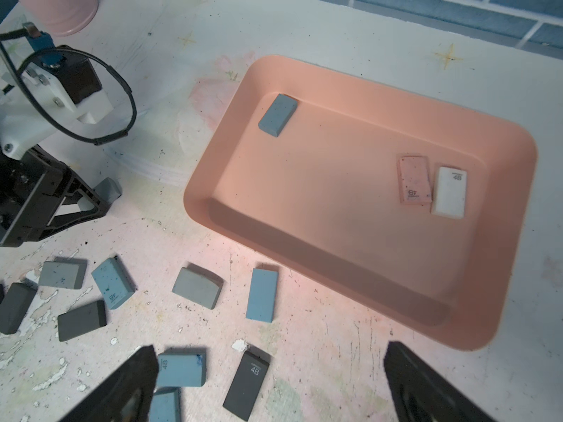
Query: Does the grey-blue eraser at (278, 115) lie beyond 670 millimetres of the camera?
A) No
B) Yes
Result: A
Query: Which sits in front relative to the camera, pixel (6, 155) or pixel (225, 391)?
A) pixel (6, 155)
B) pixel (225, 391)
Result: A
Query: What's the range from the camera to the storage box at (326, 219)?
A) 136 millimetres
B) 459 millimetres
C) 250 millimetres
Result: C
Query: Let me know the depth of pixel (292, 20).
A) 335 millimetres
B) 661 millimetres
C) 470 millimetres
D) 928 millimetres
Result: A
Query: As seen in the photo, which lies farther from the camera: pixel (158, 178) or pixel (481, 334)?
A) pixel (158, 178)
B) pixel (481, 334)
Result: A
